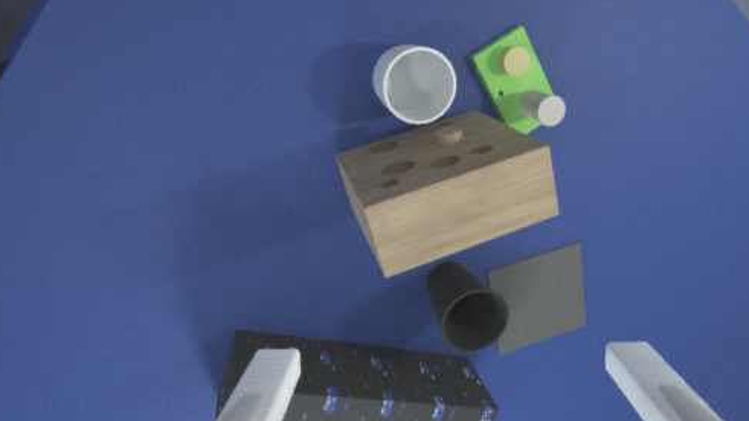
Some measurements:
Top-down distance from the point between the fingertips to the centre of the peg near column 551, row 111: 8 inches
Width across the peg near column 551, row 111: 1 inch
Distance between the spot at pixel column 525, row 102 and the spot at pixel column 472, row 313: 8 inches
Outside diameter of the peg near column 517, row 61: 1 inch
